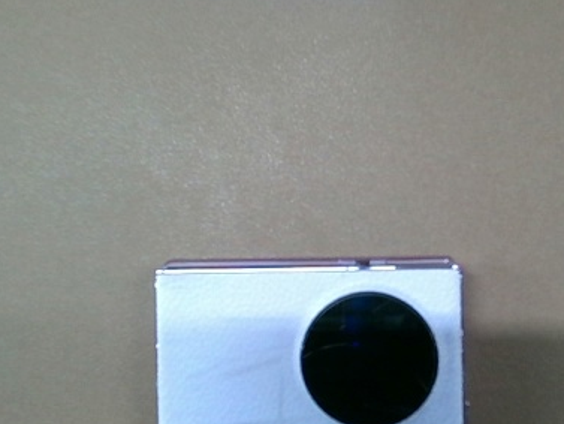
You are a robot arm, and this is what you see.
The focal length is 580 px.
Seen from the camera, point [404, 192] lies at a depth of 15 centimetres.
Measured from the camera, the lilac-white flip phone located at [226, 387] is 13 centimetres away.
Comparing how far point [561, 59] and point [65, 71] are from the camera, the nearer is point [561, 59].
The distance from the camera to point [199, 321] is 14 centimetres.
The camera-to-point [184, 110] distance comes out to 16 centimetres.
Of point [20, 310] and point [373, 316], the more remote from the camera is point [20, 310].
